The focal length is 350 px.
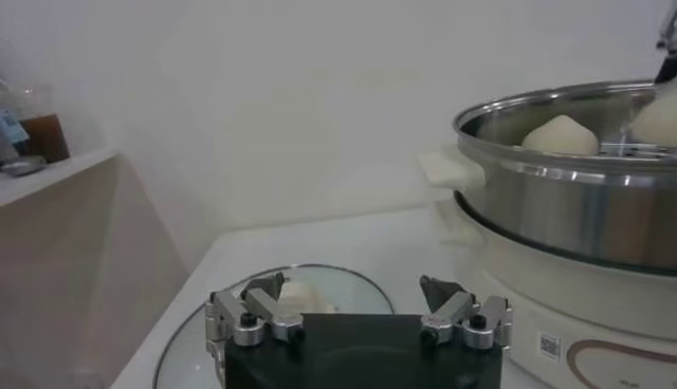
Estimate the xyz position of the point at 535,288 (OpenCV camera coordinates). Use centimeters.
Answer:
(15.5, 7.3, 27.5)

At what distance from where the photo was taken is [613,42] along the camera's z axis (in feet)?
1.77

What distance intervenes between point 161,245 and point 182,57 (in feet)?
1.30

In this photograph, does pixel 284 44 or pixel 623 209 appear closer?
pixel 623 209

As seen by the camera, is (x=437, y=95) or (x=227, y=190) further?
(x=227, y=190)

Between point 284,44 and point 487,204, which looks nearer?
point 487,204

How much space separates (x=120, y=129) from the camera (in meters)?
0.65

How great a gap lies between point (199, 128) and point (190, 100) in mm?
51

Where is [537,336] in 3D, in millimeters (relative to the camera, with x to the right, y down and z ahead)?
(165, 117, 288)

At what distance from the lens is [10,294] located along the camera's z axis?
0.82m

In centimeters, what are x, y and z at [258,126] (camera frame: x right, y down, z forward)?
(-15.0, -12.8, 63.7)

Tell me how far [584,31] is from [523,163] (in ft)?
1.49

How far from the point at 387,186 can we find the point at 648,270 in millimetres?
470

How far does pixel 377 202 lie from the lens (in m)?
0.68

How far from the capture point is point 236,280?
55.6 centimetres

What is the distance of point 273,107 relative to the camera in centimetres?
62.3

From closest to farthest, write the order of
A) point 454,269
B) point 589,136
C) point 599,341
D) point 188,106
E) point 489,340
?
point 489,340 < point 599,341 < point 589,136 < point 454,269 < point 188,106

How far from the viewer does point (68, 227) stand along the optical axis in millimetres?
744

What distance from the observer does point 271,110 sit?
0.62 meters

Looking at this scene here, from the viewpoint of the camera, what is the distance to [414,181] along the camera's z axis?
0.66 m

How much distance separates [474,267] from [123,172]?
67.3cm

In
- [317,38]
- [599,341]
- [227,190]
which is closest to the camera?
[599,341]

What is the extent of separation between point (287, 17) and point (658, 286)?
570mm
